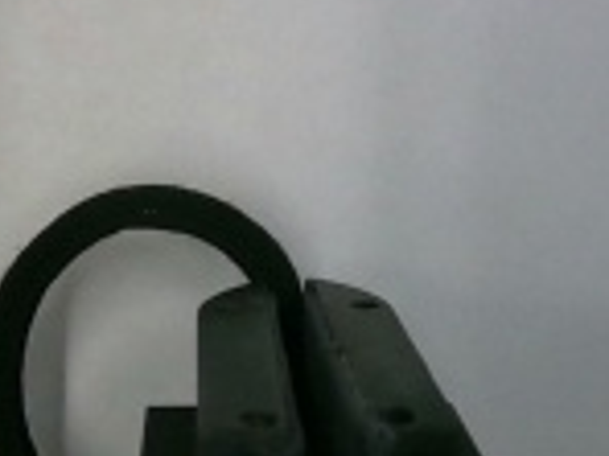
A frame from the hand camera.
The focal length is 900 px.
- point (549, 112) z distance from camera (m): 0.121
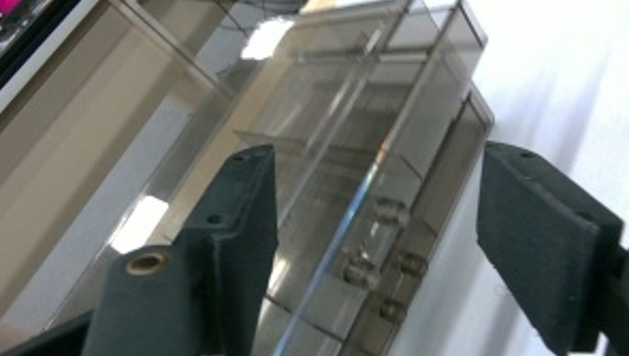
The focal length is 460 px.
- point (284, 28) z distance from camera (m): 0.285
